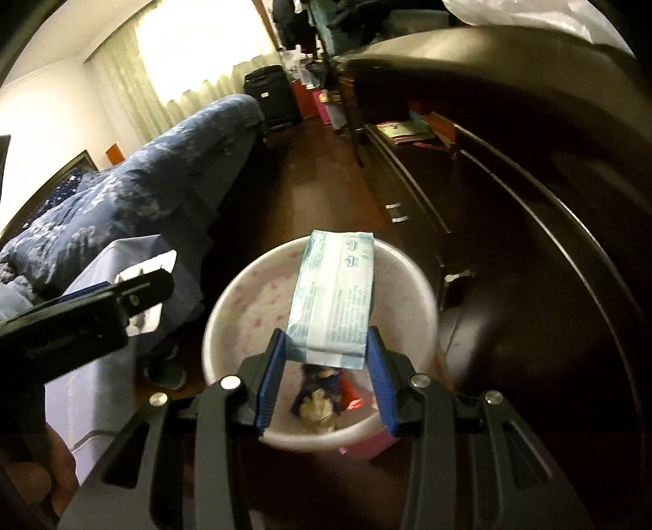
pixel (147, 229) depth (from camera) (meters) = 0.521
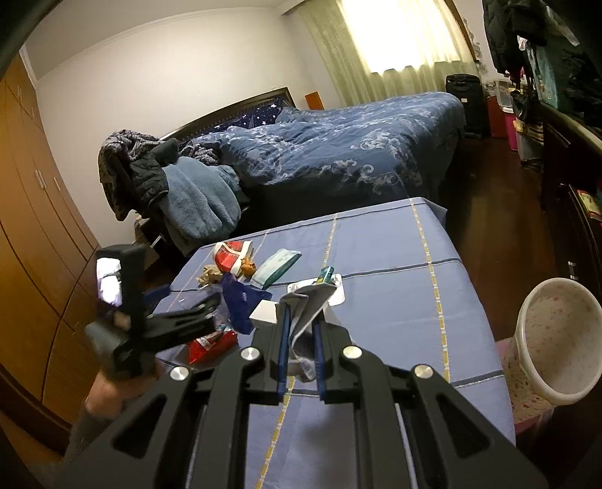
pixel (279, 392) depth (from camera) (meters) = 0.065
